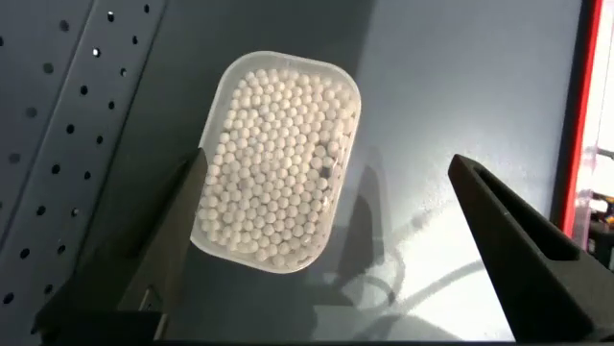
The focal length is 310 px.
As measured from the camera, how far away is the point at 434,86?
0.786 feet

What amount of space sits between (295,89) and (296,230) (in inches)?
2.61

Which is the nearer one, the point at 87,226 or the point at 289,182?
the point at 289,182

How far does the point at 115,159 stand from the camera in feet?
0.83

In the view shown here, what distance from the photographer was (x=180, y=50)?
10.15 inches

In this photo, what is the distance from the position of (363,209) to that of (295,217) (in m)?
0.10

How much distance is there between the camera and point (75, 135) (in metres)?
0.21

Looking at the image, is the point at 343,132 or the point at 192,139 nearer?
the point at 343,132

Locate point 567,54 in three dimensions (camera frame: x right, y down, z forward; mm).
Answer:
(186, -89, 233)

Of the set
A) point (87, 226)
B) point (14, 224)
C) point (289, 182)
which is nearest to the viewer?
point (289, 182)

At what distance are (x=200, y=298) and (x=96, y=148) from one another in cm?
13.4

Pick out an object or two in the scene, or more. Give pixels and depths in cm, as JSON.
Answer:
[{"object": "tub", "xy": [278, 159], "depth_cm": 15.0}]

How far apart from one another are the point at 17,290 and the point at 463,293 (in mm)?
295

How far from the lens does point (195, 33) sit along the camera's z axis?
10.15 inches

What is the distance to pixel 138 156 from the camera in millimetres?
252

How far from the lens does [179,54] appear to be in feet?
0.84

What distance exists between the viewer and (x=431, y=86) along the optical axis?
0.24 metres

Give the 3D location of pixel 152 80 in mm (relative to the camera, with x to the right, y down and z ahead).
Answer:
(-126, -78, 257)
